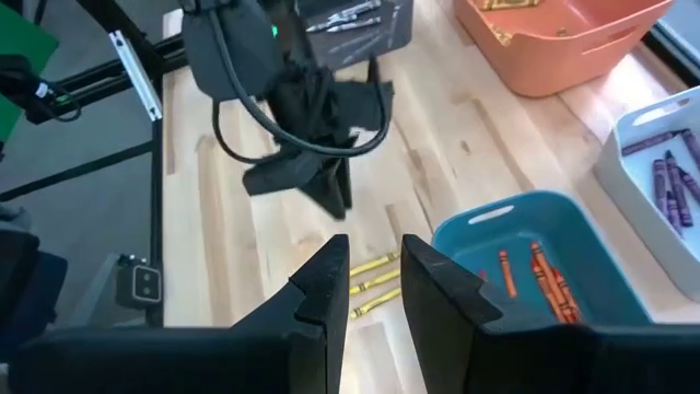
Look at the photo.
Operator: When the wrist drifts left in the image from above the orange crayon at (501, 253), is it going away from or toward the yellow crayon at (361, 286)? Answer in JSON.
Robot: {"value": "toward"}
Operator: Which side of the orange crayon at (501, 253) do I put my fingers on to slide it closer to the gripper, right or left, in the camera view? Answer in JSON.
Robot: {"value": "right"}
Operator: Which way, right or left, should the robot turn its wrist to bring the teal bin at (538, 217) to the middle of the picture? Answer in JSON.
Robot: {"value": "right"}
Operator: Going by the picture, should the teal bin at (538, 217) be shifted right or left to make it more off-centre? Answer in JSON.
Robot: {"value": "right"}
